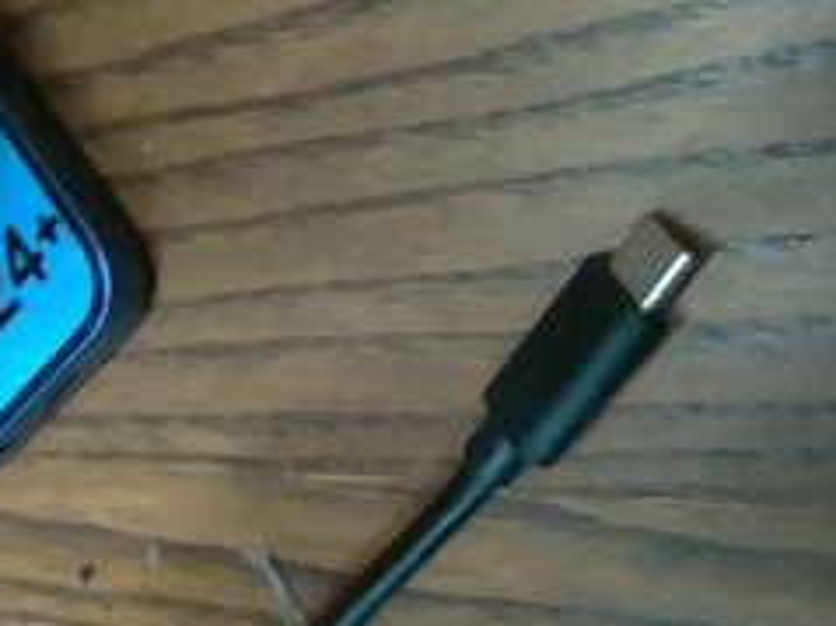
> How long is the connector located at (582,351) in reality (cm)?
2.8
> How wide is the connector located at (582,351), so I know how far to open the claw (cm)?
1.1
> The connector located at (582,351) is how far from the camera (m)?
0.116
